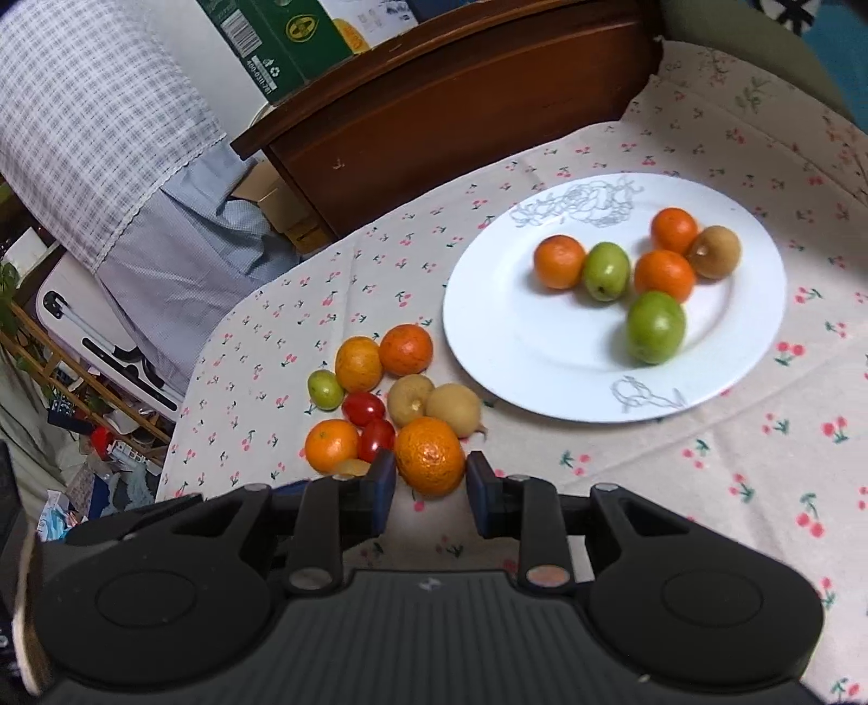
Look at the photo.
**Once the image is turned upside down by a half-turn rotation, is the green fruit near (x=655, y=319) on the right or left of the red cherry tomato near (x=378, y=434)?**
left

**For a person facing the camera, which one is on their right, the orange near (x=429, y=451) or the green fruit near (x=655, y=319)?**
the orange

**For the orange near (x=429, y=451) and the red cherry tomato near (x=378, y=434) to be equally far from the camera by moving only the orange near (x=429, y=451), should the orange near (x=429, y=451) go away from the camera or toward the camera?**
away from the camera

**If this photo were rotated 180 degrees, which would then sit nearer the top edge, the red cherry tomato near (x=378, y=434) or the green fruit near (x=655, y=319)?**
the red cherry tomato

